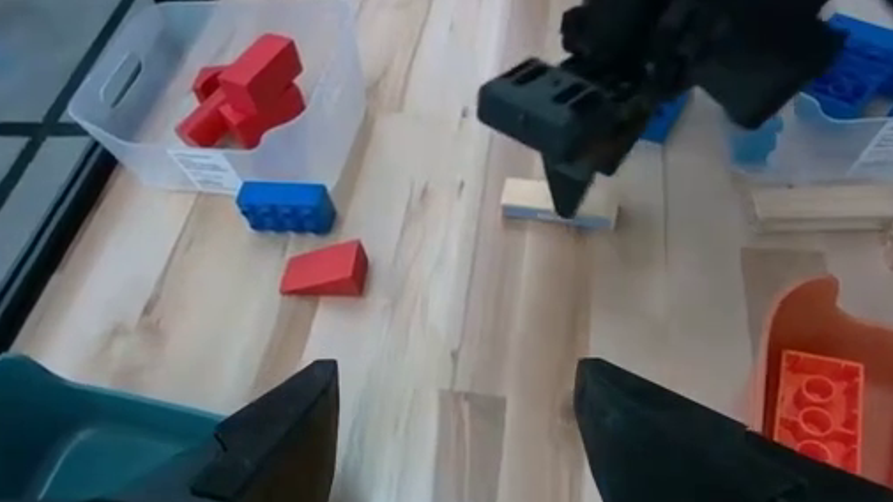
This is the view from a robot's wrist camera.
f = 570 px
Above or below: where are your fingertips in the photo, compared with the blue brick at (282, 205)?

Below.

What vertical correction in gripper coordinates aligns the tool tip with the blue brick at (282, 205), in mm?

Down by 27 mm.

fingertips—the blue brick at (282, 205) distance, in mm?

316 mm.

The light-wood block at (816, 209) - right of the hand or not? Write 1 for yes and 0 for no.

1

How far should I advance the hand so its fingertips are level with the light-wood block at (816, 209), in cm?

24.1 cm.

